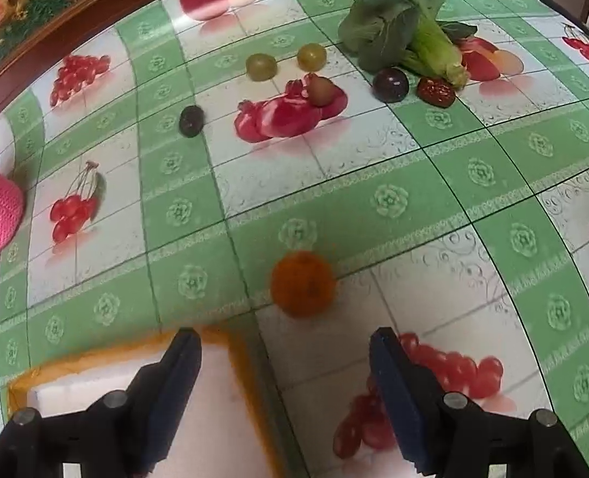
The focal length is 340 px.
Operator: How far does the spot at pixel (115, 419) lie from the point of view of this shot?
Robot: Roughly 6.6cm.
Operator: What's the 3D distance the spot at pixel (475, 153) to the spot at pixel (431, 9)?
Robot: Roughly 13.0cm.
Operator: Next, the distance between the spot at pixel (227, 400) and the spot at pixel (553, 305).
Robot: Roughly 19.2cm.
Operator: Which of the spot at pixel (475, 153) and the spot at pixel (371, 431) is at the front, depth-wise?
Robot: The spot at pixel (371, 431).
